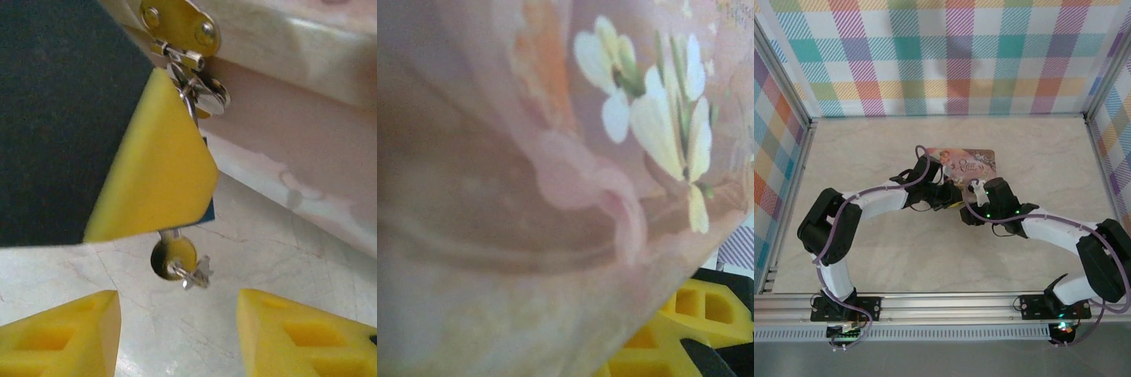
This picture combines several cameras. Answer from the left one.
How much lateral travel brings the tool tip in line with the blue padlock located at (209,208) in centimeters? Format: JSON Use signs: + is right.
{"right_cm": 0.9}
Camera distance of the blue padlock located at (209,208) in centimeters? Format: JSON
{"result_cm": 9.0}
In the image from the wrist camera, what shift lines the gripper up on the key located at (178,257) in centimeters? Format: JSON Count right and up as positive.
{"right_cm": 0.0, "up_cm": 1.4}
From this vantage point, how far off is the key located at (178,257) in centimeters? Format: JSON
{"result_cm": 9.1}
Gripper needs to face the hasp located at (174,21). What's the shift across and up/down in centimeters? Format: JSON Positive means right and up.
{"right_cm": -0.1, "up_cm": 7.6}
